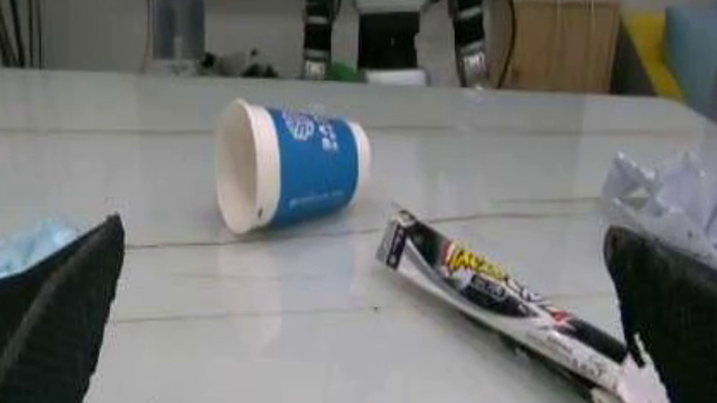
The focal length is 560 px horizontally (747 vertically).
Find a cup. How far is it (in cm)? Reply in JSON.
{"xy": [292, 165], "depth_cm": 43.9}
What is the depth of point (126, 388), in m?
0.31
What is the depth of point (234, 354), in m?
0.34
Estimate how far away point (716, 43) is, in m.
1.92
